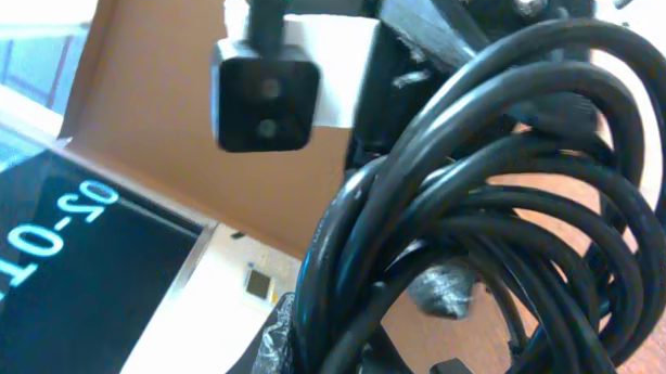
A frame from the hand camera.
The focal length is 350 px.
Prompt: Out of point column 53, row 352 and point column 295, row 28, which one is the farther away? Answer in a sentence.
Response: Depth comparison of point column 53, row 352 and point column 295, row 28: the farther is point column 53, row 352.

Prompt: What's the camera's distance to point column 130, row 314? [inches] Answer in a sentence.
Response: From the lens, point column 130, row 314 is about 26.0 in away.

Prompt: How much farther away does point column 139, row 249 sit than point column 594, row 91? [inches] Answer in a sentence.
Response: Point column 139, row 249 sits deeper in the scene than point column 594, row 91, by 28.3 in.

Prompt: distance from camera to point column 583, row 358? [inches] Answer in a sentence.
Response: The picture puts point column 583, row 358 at a depth of 3.7 in.

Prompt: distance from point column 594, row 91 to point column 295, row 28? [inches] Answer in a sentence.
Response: The actual distance between point column 594, row 91 and point column 295, row 28 is close to 4.1 in.

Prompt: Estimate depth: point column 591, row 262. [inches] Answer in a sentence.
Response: The estimated depth of point column 591, row 262 from the camera is 3.7 in.

